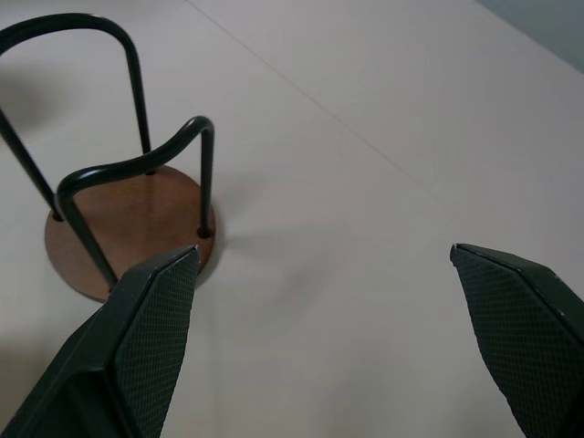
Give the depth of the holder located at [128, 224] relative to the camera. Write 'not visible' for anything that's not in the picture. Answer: It's about 24.8 cm away.
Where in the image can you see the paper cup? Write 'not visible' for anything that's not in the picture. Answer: not visible
